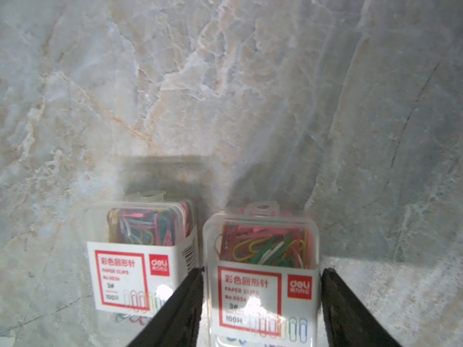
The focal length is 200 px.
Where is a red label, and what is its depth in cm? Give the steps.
Pixel: (300, 285)
Opposite edges: (287, 286), (311, 288)
Apparent size = √((311 − 287)² + (288 − 286)²) = 24 px
Real size ≈ 1.0 cm
Distance = focal length × real size ÷ apparent size = 200 × 1.0 ÷ 24 = 8.3 cm
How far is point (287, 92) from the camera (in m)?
0.10
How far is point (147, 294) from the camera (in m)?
0.10
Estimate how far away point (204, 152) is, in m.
0.11
